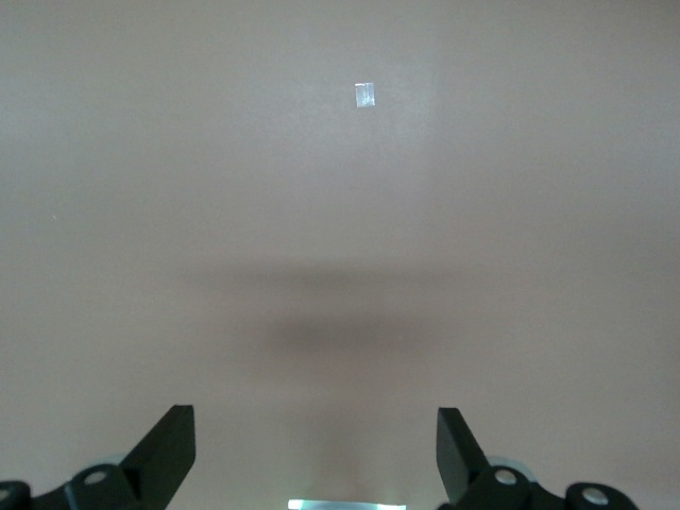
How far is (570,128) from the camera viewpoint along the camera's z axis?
0.551m

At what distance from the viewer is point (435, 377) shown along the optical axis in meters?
0.631

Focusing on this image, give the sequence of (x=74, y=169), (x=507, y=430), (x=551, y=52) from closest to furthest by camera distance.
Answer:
(x=551, y=52)
(x=74, y=169)
(x=507, y=430)

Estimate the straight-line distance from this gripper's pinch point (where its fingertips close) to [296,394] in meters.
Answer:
0.505

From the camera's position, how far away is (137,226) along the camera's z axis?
59.2 centimetres

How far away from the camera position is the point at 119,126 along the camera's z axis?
1.846 feet

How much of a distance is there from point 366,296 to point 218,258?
22.3 cm

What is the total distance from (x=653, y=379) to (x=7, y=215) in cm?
99.5

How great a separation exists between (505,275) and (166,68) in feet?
1.804

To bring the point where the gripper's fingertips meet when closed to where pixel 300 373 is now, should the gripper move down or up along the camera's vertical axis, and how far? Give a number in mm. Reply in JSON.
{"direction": "down", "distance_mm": 113}

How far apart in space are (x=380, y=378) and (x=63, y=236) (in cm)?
51.7

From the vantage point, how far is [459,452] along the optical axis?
4.69 inches

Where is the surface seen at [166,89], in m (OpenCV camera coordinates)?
(-0.239, -0.229, 0.552)

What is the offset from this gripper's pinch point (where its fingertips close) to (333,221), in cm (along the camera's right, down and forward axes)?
(-0.4, -11.6, 42.0)

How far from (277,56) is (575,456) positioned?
2.464 ft

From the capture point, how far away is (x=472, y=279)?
0.598 metres

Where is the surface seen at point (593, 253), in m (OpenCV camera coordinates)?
(0.359, -0.009, 0.586)

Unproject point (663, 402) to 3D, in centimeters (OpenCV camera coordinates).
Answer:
(49.6, 22.1, 63.3)

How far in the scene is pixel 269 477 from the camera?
676 millimetres

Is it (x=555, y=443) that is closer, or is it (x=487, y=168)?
(x=487, y=168)

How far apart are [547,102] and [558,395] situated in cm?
43.4

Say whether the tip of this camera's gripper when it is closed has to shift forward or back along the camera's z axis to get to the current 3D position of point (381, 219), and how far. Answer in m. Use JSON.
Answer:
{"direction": "forward", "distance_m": 0.418}

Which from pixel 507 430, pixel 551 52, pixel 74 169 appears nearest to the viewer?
pixel 551 52

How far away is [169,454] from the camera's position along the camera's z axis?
130 millimetres

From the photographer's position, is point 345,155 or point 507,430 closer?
point 345,155

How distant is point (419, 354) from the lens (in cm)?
62.4

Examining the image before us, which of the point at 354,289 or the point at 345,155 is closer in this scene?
the point at 345,155
